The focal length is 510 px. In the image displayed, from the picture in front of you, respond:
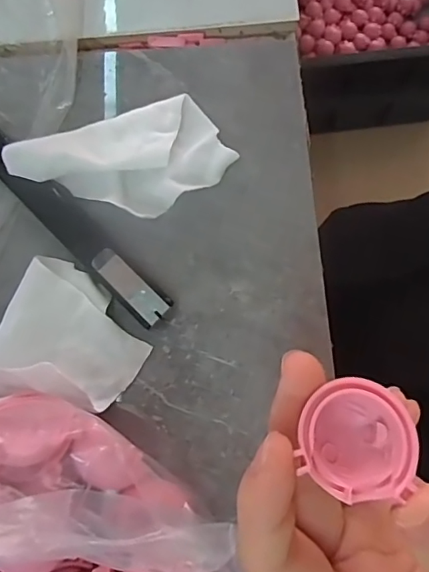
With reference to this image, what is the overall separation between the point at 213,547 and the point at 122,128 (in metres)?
0.157

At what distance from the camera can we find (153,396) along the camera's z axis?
0.200m

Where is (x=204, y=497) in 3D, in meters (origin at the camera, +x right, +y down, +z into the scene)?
(-0.004, 0.075, 0.189)

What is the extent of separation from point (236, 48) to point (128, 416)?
16.6cm

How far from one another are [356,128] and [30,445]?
1025 mm

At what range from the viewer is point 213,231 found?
0.696 feet

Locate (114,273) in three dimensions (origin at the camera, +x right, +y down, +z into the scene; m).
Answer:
(-0.039, -0.005, 0.198)

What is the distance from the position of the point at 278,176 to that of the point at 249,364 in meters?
0.080

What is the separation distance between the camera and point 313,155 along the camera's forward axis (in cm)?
102.0

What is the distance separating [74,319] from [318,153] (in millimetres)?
912

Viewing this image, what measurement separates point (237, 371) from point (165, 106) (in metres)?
0.114

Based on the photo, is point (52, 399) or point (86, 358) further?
point (86, 358)

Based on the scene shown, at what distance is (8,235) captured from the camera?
0.694ft

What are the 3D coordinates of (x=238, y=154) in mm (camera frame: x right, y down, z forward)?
(10, -56, 214)

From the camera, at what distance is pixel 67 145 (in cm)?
20.5

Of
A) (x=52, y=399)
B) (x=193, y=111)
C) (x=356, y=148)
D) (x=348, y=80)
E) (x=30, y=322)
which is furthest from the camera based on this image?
(x=356, y=148)

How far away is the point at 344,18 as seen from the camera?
90.7 cm

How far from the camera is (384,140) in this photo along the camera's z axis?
104.3cm

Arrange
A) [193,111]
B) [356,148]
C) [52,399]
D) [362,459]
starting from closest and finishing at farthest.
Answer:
[362,459] → [52,399] → [193,111] → [356,148]

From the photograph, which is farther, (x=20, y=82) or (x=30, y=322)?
(x=20, y=82)

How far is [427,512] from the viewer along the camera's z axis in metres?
0.126

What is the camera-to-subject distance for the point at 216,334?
205 millimetres

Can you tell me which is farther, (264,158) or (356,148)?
(356,148)
